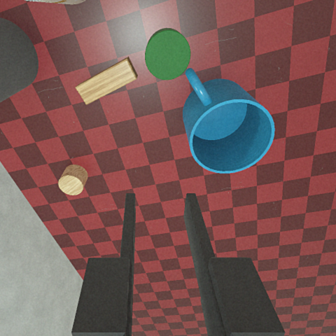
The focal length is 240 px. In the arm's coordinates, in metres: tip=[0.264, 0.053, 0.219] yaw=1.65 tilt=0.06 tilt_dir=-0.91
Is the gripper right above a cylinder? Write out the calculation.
Cylinder: pixel (167, 54)
Spot straight below the gripper: (158, 92)
Gap right in the picture ≈ 0.008 m
Gap up in the picture ≈ 0.053 m
Picture right, in the arm's axes = (cos(yaw), sin(yaw)) = (cos(1.65), sin(1.65)) = (-0.079, 0.997)
Picture up, in the arm's axes = (-sin(yaw), cos(yaw)) = (-0.997, -0.079)
Move = gap right × picture right + gap up × picture up = 0.008 × (-0.079, 0.997) + 0.053 × (-0.997, -0.079) = (-0.053, 0.004) m
Target = tip + move = (0.264, 0.053) + (-0.053, 0.004) = (0.211, 0.057) m
Length of the move = √((-0.053)² + 0.004²) = 0.053 m
Lined up (within 0.02 m)? 0.053 ≥ 0.02, so no
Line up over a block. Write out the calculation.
Block: pixel (107, 80)
Spot straight below the gripper: (158, 92)
Gap right in the picture ≈ -0.064 m
Gap up in the picture ≈ 0.019 m
Picture right, in the arm's axes = (cos(yaw), sin(yaw)) = (cos(1.65), sin(1.65)) = (-0.079, 0.997)
Picture up, in the arm's axes = (-sin(yaw), cos(yaw)) = (-0.997, -0.079)
Move = gap right × picture right + gap up × picture up = -0.064 × (-0.079, 0.997) + 0.019 × (-0.997, -0.079) = (-0.014, -0.065) m
Target = tip + move = (0.264, 0.053) + (-0.014, -0.065) = (0.250, -0.012) m
Length of the move = √((-0.014)² + (-0.065)²) = 0.066 m
Lined up before the move (within 0.02 m)? 0.066 ≥ 0.02, so no
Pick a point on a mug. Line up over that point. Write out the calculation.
Mug: pixel (225, 126)
Spot straight below the gripper: (158, 92)
Gap right in the picture ≈ 0.099 m
Gap up in the picture ≈ -0.046 m
Picture right, in the arm's axes = (cos(yaw), sin(yaw)) = (cos(1.65), sin(1.65)) = (-0.079, 0.997)
Picture up, in the arm's axes = (-sin(yaw), cos(yaw)) = (-0.997, -0.079)
Move = gap right × picture right + gap up × picture up = 0.099 × (-0.079, 0.997) + (-0.046) × (-0.997, -0.079) = (0.038, 0.102) m
Target = tip + move = (0.264, 0.053) + (0.038, 0.102) = (0.302, 0.155) m
Length of the move = √(0.038² + 0.102²) = 0.109 m
Lined up before the move (within 0.02 m)? 0.109 ≥ 0.02, so no
